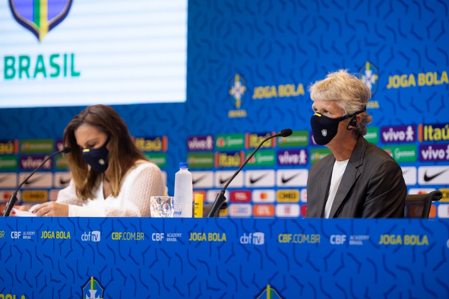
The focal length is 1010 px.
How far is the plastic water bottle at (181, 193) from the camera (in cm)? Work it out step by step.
Endpoints: (183, 162), (182, 217)
True span ~ 24.1 cm
Apparent span = sqrt((183 - 182)**2 + (217 - 162)**2) = 55 px
Depth = focal length * true span / apparent span = 1010 * 24.1 / 55 = 442.6 cm
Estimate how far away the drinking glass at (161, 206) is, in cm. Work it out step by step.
Endpoints: (150, 206), (173, 206)
True span ~ 10.2 cm
Apparent span = 173 - 150 = 23 px
Depth = focal length * true span / apparent span = 1010 * 10.2 / 23 = 447.9 cm
